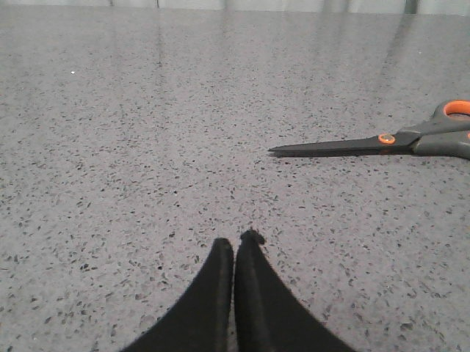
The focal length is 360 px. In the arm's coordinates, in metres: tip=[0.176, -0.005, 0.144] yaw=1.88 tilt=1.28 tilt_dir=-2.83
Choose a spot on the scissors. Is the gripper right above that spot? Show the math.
Scissors: pixel (382, 141)
Where the gripper would land: (231, 329)
Gap right in the image ≈ 0.100 m
Gap up in the image ≈ 0.129 m
Image right, in the arm's axes = (cos(yaw), sin(yaw)) = (cos(1.88), sin(1.88)) = (-0.304, 0.953)
Image up, in the arm's axes = (-sin(yaw), cos(yaw)) = (-0.953, -0.304)
Move = gap right × image right + gap up × image up = 0.100 × (-0.304, 0.953) + 0.129 × (-0.953, -0.304) = (-0.153, 0.056) m
Target = tip + move = (0.176, -0.005) + (-0.153, 0.056) = (0.023, 0.051) m
Distance to move = √((-0.153)² + 0.056²) = 0.163 m
Lined up (within 0.02 m)? 0.163 ≥ 0.02, so no
